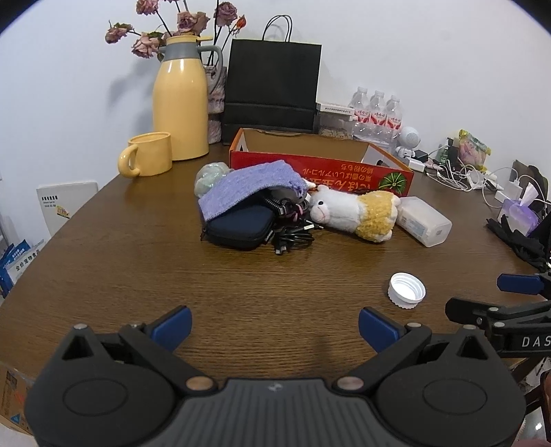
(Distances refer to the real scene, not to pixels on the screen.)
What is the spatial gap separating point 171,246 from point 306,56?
2.023 ft

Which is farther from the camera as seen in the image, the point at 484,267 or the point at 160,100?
the point at 160,100

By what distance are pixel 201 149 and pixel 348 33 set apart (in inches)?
23.91

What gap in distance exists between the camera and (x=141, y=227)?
0.315 meters

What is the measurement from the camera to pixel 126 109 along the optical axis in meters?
0.685

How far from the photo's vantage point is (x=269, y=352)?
0.189 m

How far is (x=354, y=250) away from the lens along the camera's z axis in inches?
12.29

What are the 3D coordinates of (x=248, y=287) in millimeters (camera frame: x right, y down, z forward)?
(-27, 38, 245)

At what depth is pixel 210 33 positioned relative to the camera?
1.851ft

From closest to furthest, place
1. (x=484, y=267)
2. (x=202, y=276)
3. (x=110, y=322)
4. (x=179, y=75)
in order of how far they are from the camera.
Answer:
(x=110, y=322) < (x=202, y=276) < (x=484, y=267) < (x=179, y=75)

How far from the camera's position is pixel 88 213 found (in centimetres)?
33.7

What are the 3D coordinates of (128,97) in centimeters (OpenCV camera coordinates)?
(-50.8, -52.0, 66.0)

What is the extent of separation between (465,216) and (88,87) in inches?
49.02

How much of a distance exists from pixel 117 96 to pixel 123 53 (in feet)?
0.539

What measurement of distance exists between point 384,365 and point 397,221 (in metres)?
0.350

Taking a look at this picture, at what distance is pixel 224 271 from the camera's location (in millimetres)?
261

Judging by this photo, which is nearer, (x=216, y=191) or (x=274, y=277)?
(x=274, y=277)

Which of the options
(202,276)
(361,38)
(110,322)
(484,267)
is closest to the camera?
(110,322)

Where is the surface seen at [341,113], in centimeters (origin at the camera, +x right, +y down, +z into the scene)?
(17.5, -36.1, 60.0)

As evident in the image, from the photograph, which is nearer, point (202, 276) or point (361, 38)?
point (202, 276)

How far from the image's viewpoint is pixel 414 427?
3.9 centimetres

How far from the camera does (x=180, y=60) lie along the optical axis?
1.405 ft

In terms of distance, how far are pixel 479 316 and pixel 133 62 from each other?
102.7cm
